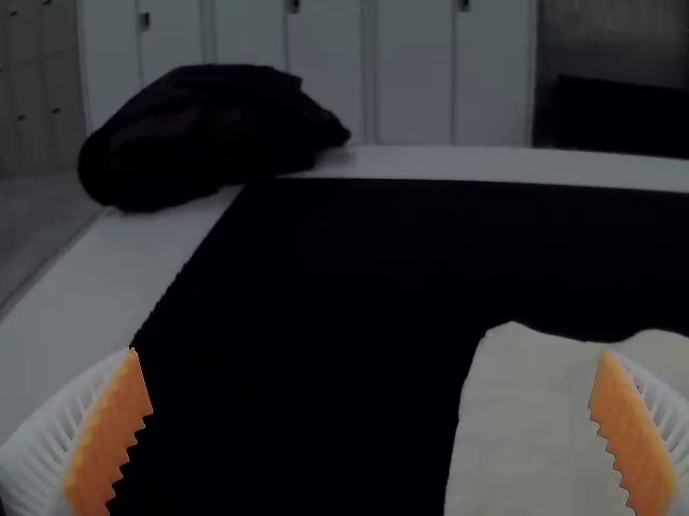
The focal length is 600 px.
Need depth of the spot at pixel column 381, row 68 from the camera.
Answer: 3080 mm
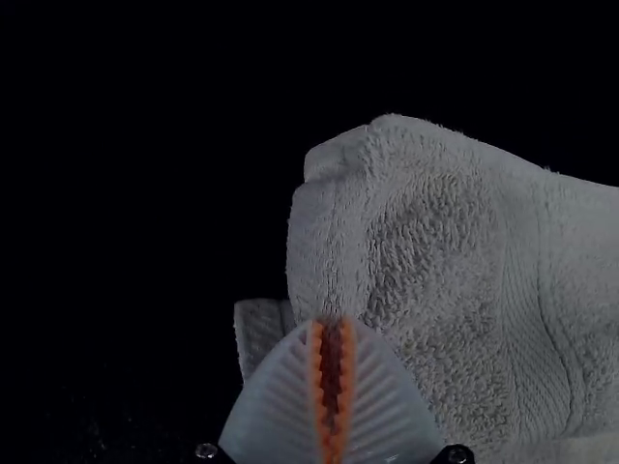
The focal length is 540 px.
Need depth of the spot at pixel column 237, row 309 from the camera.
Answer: 191 mm
